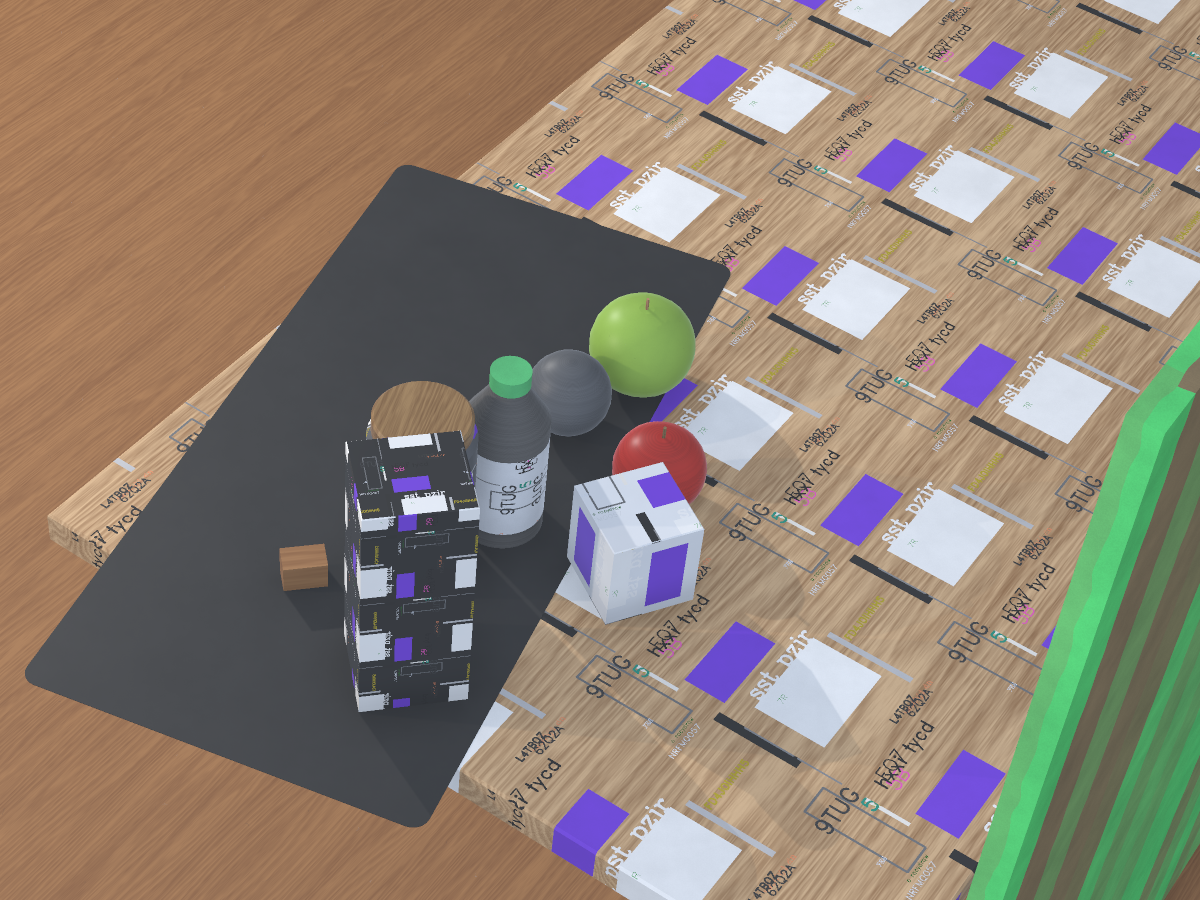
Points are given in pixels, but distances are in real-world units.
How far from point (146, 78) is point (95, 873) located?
1212 millimetres

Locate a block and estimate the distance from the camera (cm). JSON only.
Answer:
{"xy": [303, 567], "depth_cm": 175.8}

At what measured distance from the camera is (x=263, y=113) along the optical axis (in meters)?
3.10

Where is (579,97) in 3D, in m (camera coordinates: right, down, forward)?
(-0.018, -0.316, 2.201)

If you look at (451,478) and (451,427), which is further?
(451,427)

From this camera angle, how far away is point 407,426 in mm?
1690

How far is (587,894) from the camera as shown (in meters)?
2.33

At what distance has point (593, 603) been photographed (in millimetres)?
1784

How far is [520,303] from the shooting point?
6.575 feet

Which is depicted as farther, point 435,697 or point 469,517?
point 435,697

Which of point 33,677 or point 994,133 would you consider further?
point 994,133

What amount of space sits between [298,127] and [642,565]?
58.79 inches

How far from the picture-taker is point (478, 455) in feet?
5.76

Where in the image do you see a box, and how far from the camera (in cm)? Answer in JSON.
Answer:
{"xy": [409, 569], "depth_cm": 160.2}

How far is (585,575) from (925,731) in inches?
10.58

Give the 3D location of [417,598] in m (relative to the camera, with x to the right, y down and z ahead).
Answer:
(-0.121, 0.098, 1.625)

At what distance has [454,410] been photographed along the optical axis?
1704 mm

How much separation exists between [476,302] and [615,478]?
0.29 metres

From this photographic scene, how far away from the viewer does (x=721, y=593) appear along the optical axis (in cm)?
180.3
